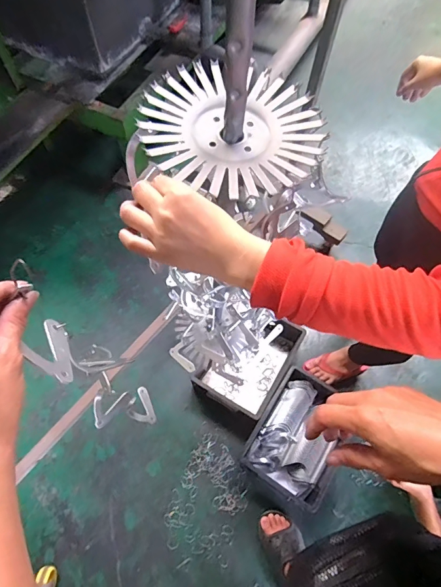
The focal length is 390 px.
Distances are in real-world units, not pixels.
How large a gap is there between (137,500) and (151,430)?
7.89 inches

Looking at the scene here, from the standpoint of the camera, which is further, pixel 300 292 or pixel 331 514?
pixel 331 514

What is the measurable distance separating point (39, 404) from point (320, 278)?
3.973 feet

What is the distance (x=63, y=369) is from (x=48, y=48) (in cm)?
166.7

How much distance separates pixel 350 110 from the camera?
6.409 feet

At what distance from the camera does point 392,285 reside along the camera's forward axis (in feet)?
1.081

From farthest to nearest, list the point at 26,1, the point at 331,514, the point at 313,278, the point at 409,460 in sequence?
1. the point at 26,1
2. the point at 331,514
3. the point at 313,278
4. the point at 409,460

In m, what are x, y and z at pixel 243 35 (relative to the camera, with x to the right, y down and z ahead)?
(0.020, -0.224, 0.338)

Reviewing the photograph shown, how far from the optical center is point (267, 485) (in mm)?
1131

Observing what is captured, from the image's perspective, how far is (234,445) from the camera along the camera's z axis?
125.1cm

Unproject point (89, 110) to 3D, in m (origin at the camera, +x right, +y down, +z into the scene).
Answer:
(-0.494, -0.691, 1.470)

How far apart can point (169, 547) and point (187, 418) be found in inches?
14.04

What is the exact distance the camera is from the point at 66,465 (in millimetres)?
1203

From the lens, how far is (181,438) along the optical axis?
1.251 meters

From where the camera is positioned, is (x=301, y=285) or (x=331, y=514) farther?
(x=331, y=514)

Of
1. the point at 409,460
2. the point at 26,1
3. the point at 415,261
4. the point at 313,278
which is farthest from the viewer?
the point at 26,1

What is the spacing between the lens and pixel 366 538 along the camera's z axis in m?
0.385

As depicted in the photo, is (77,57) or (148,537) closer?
(148,537)

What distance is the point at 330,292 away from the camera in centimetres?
33.6

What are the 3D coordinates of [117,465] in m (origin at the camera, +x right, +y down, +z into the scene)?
(-0.319, 0.531, 1.207)

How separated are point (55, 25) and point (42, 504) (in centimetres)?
164.5

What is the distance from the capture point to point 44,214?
1682 millimetres

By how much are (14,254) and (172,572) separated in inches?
50.73
